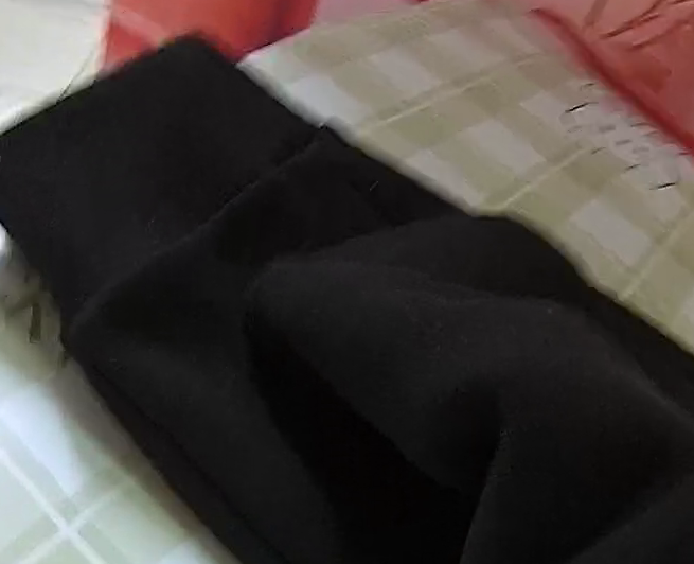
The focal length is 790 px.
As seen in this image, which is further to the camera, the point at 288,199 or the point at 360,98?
the point at 360,98

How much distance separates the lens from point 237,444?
0.644ft

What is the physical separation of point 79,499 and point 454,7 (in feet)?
1.238

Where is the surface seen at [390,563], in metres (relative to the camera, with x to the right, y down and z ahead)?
(0.011, 0.070, 0.187)

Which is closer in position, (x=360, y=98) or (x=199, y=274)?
(x=199, y=274)

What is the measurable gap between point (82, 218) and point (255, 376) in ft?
0.223

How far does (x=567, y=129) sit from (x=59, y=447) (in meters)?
0.300

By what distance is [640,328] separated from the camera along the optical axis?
28.6 centimetres

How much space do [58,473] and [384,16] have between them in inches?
12.50

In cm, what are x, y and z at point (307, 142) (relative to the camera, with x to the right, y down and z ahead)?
(-1.4, -5.1, 28.4)

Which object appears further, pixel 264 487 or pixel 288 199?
pixel 288 199

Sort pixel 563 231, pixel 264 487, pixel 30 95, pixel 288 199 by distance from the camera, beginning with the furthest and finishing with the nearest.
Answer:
pixel 30 95
pixel 563 231
pixel 288 199
pixel 264 487

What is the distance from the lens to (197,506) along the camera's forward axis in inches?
7.58

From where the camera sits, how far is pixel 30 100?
1045mm

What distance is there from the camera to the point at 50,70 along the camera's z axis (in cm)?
110.0

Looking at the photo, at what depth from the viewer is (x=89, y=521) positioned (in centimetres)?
18.4

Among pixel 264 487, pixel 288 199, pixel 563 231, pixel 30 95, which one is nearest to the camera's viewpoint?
pixel 264 487

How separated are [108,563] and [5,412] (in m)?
0.052

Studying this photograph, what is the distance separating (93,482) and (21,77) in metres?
1.041

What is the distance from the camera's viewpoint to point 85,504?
0.613 feet

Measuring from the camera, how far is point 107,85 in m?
0.247

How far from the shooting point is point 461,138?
0.353m

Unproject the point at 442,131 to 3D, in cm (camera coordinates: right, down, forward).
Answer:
(4.2, -6.9, 35.2)
